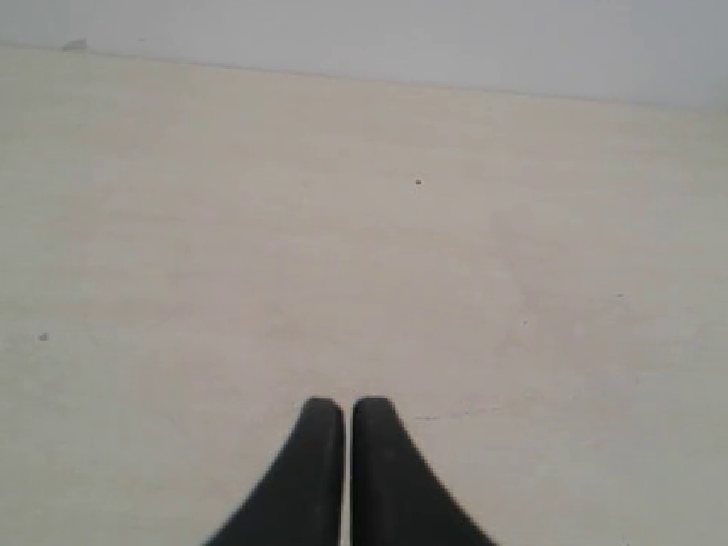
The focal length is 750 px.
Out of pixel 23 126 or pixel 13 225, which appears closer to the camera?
pixel 13 225

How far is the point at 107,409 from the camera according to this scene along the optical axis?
336 mm

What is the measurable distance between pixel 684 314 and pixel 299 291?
220 mm

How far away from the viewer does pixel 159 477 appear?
0.312m

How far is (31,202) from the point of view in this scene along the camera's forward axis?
1.490ft

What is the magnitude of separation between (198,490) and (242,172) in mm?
254

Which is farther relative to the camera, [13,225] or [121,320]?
[13,225]

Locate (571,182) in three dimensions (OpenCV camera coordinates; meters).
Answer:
(0.150, -0.065, 0.545)

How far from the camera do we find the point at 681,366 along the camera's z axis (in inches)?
15.74

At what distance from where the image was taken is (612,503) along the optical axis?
0.326 meters

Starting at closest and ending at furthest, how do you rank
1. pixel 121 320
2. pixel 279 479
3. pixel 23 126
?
pixel 279 479 → pixel 121 320 → pixel 23 126

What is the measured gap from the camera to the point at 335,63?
2.113ft

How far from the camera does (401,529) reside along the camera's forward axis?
8.0 cm

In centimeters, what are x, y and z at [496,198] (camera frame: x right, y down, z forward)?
(9.1, -5.2, 51.6)

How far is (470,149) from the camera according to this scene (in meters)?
0.571

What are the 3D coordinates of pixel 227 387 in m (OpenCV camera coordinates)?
(-0.064, 0.053, 0.353)

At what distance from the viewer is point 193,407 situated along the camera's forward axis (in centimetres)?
34.2

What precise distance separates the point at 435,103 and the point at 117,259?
1.043ft

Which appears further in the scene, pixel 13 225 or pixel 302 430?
pixel 13 225

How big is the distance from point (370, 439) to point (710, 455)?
0.997 ft

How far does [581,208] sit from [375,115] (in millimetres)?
182

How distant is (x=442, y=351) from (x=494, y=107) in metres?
0.312

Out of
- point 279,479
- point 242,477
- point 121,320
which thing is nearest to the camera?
point 279,479
